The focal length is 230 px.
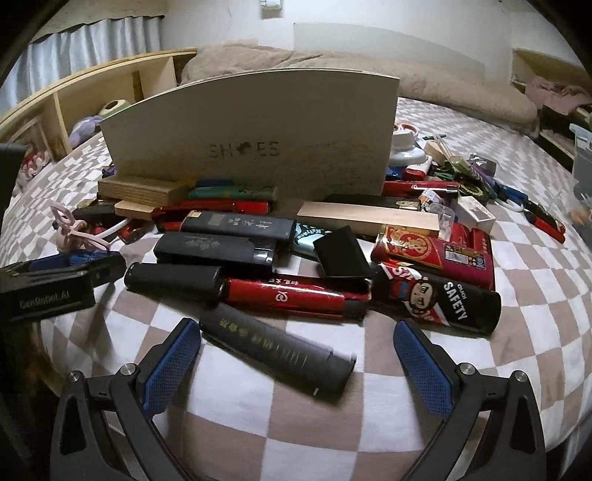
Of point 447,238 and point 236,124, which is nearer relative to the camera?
point 447,238

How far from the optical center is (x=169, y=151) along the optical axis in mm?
180

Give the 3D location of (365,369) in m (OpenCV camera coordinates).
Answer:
(0.030, 0.052, 0.092)

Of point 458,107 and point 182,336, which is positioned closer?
point 182,336

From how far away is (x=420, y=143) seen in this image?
0.304m

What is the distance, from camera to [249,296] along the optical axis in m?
0.114

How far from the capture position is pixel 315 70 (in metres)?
0.120

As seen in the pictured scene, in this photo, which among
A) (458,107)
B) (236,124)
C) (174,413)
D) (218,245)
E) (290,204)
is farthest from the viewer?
(458,107)

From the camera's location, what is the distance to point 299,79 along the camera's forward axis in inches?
4.96

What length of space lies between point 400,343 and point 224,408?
8.5 centimetres

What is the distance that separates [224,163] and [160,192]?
0.064m

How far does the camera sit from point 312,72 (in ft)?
0.398

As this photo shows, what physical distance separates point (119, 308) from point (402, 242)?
181 millimetres

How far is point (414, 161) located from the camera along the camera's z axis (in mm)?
215

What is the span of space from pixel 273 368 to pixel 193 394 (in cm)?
4.2

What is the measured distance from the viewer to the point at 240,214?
147 millimetres

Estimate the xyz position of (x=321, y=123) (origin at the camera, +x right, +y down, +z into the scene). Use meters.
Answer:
(0.017, -0.098, 0.150)

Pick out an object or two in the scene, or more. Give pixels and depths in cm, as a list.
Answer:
- checked bedspread [333, 426]: 7.5 cm
- red lighter [292, 296]: 11.3 cm
- long black lighter [276, 352]: 9.1 cm
- white box marked SHOES [255, 141]: 16.8 cm
- black SAFETY can [444, 303]: 9.9 cm
